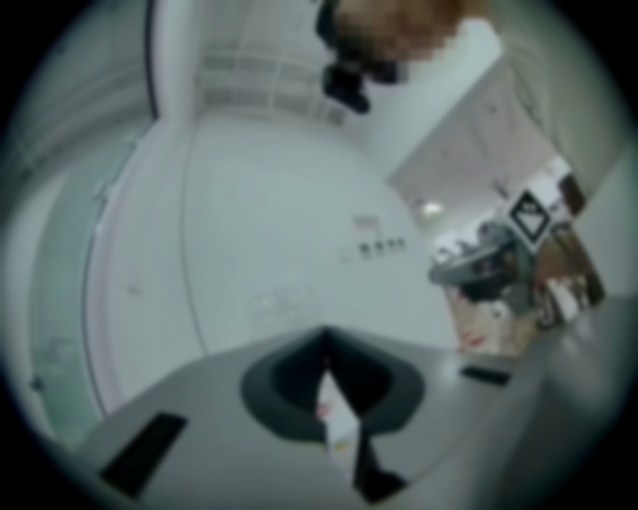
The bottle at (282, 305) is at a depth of 41 cm.
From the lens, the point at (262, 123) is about 112 cm away.
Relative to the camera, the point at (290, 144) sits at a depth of 111 cm.
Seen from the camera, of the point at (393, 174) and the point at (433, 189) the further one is the point at (433, 189).
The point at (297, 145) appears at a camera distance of 113 cm.
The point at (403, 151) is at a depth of 119 cm.
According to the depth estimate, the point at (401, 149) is 120 cm from the camera.
